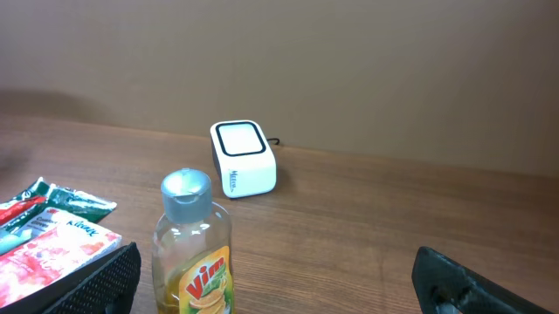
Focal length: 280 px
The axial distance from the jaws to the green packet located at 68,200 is 0.269 m.
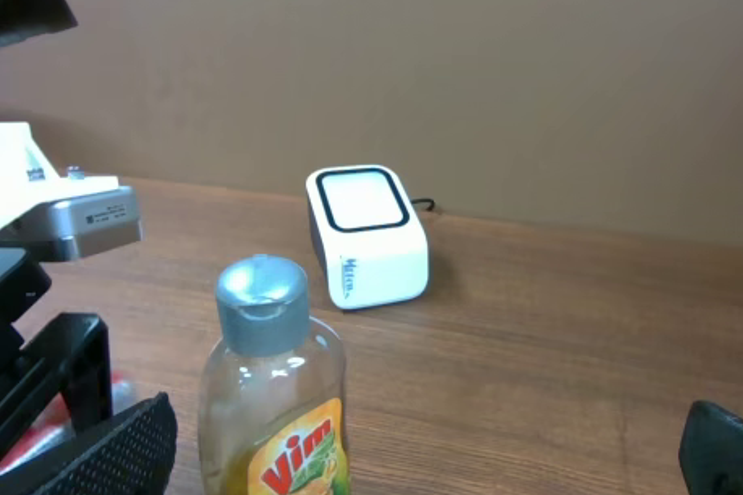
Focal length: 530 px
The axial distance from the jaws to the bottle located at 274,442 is 0.069 m.
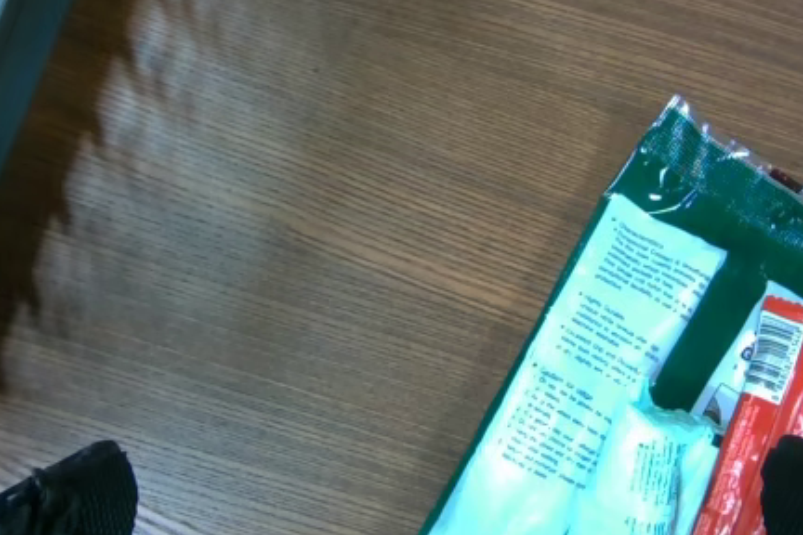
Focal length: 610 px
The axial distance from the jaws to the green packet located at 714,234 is 0.155 m.
